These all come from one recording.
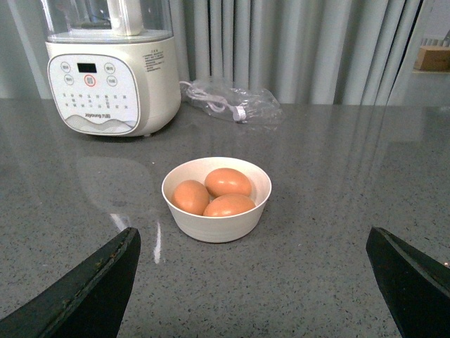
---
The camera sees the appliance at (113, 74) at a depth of 17 inches.
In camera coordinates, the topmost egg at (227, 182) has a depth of 13 inches.
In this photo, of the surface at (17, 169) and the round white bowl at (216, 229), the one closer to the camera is the round white bowl at (216, 229).
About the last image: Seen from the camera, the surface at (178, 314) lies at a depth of 9 inches.
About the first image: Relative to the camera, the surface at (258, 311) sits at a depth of 9 inches.
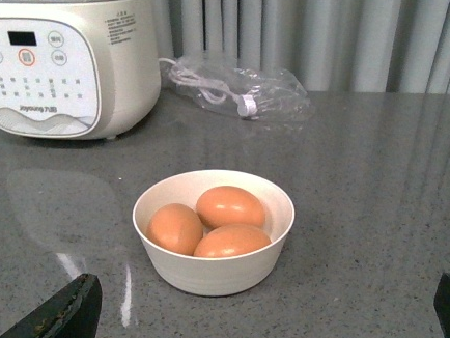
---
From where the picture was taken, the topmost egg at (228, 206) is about 13 inches away.
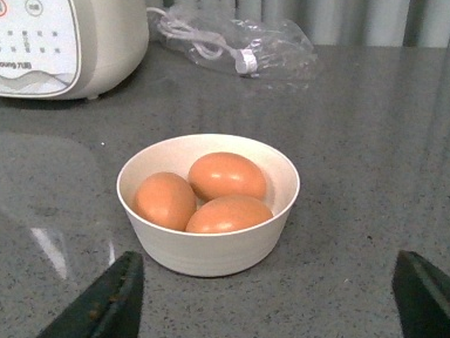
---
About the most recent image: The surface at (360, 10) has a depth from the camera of 28 inches.
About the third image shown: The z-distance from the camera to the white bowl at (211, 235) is 10 inches.
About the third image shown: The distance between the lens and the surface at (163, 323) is 10 inches.
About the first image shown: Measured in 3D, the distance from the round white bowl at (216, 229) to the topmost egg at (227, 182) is 3 inches.
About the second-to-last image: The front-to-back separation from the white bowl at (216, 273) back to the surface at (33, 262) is 2 inches.
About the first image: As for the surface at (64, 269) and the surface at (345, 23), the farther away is the surface at (345, 23).
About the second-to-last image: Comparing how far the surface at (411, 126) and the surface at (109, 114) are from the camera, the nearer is the surface at (109, 114).
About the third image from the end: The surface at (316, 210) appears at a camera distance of 13 inches.
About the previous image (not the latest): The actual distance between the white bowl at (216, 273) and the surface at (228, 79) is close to 17 inches.
